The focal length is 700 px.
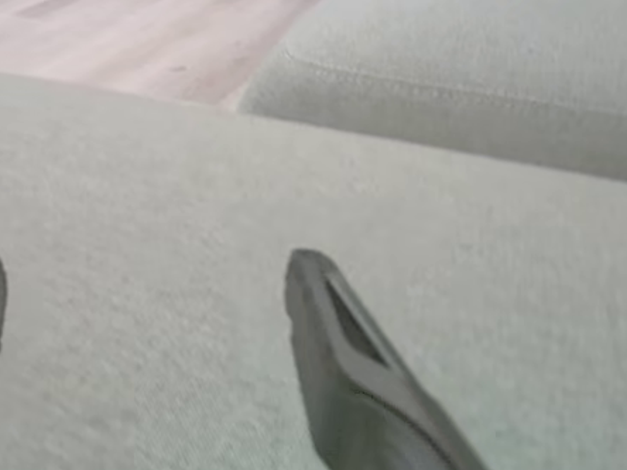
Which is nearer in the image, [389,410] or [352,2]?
[389,410]

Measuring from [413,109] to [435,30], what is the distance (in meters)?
0.075

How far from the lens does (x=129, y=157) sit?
279mm

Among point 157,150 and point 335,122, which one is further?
point 335,122

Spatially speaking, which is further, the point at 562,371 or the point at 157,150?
the point at 157,150

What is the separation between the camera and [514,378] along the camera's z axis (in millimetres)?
188

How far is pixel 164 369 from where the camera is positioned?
17.4 centimetres

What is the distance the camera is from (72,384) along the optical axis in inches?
6.51

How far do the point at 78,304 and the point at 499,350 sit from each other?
0.370ft

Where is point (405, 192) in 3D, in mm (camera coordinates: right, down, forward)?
(33, -16, 275)

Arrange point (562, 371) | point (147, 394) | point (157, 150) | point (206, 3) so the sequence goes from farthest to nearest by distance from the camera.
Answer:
point (206, 3) > point (157, 150) > point (562, 371) > point (147, 394)

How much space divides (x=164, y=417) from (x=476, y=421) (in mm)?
71

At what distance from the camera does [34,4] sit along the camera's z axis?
174.4 cm

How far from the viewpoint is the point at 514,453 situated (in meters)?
0.167

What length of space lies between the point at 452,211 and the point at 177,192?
0.320 feet

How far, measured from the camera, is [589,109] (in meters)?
0.489

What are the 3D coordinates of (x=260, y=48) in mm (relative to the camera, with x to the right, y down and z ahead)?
(-115, -408, 1537)

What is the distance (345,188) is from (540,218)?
0.066 m

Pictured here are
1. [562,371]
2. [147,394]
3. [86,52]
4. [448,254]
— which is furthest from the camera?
[86,52]

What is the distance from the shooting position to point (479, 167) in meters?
0.306

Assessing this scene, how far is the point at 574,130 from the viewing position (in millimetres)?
488

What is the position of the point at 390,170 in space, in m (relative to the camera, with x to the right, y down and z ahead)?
(0.029, -0.026, 0.291)

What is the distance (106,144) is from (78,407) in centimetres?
15.7
